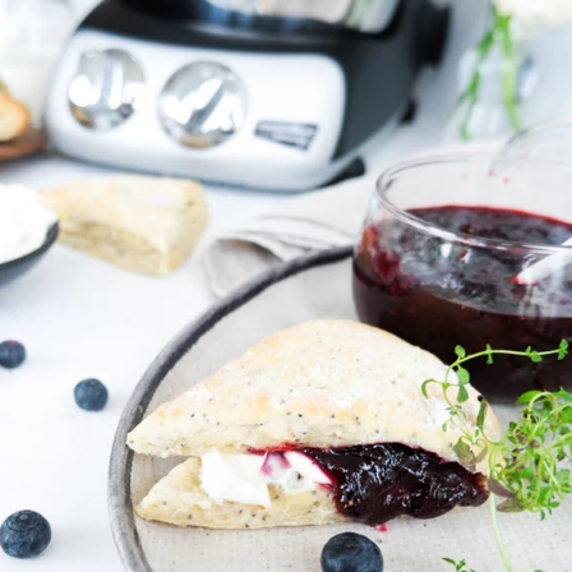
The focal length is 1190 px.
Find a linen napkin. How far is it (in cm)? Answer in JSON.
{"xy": [304, 225], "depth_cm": 56.1}
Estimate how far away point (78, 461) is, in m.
0.451
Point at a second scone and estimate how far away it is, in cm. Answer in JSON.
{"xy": [132, 220], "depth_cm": 57.6}
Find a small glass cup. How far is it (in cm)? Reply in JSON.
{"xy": [27, 26], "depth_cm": 75.8}
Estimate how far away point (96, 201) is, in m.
0.586
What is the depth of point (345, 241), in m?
0.557
